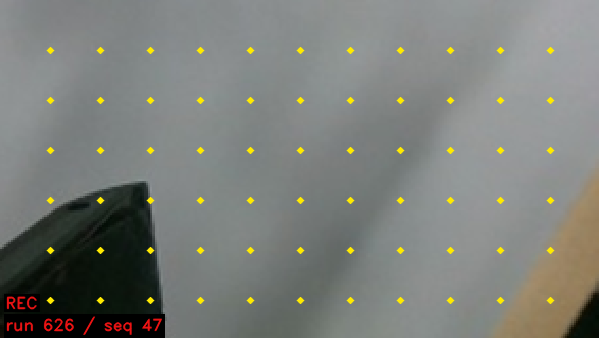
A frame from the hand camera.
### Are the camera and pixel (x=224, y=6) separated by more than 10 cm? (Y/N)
Y.

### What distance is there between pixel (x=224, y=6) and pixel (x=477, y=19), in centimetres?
8.1

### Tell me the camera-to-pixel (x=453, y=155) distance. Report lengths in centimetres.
18.8

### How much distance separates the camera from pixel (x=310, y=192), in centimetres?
19.2

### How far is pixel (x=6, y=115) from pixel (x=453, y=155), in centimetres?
14.2

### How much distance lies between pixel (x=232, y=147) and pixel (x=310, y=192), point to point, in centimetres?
2.9

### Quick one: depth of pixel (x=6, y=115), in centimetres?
19.3

